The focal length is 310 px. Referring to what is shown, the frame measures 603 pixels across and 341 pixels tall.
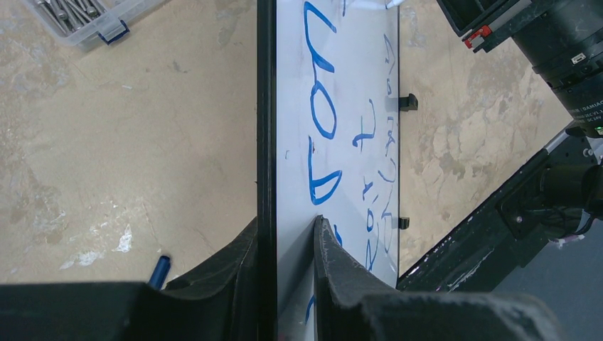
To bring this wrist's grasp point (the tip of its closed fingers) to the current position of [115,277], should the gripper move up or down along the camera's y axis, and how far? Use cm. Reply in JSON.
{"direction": "down", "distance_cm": 8.4}

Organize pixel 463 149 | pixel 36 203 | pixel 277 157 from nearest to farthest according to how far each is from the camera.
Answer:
pixel 277 157 → pixel 36 203 → pixel 463 149

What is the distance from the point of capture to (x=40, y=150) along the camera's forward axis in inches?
11.44

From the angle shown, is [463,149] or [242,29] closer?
[242,29]

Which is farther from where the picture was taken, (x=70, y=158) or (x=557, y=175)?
(x=557, y=175)

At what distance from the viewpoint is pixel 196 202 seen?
33.3cm

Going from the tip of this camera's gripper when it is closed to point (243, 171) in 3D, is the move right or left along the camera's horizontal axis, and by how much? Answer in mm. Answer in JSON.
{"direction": "left", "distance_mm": 63}

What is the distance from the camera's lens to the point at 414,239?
41.4 cm

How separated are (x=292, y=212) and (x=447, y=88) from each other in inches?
15.02

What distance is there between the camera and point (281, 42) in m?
0.112

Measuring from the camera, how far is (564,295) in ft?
1.606

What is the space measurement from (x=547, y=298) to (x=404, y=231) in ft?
0.939

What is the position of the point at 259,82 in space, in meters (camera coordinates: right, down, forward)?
(-0.016, -0.032, 0.108)

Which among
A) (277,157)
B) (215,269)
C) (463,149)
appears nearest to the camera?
(215,269)

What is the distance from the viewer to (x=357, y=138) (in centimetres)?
20.7

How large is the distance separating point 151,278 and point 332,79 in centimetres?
28.5

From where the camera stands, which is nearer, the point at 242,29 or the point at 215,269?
the point at 215,269

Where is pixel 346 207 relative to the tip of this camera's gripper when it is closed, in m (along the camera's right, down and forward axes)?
(0.033, -0.003, 0.039)

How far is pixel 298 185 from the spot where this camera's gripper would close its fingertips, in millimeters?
30

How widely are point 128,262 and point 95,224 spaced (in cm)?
5.1

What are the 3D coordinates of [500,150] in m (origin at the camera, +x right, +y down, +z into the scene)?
(0.287, -0.033, 0.449)

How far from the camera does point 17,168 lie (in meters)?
0.286

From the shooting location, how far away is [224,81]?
33.5cm

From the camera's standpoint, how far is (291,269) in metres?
0.084

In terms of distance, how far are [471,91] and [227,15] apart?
0.339 m

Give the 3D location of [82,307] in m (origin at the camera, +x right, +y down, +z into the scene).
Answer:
(-0.024, 0.015, 0.033)

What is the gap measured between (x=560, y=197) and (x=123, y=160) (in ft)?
1.844
